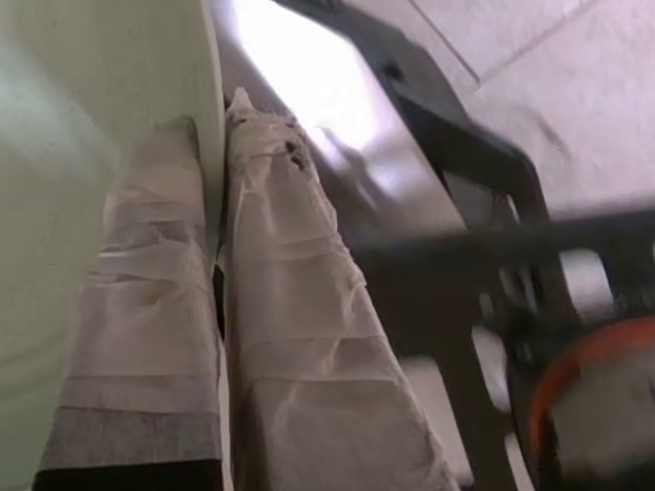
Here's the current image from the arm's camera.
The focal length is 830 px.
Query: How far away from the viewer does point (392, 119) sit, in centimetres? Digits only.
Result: 52.7
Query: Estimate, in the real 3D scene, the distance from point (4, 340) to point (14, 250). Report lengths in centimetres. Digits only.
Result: 2.3
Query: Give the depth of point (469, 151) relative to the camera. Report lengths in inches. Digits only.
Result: 21.0
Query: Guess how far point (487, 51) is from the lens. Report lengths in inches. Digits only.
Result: 28.5
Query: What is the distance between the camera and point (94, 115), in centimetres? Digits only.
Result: 16.7
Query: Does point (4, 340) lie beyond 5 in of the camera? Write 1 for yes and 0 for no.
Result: 1
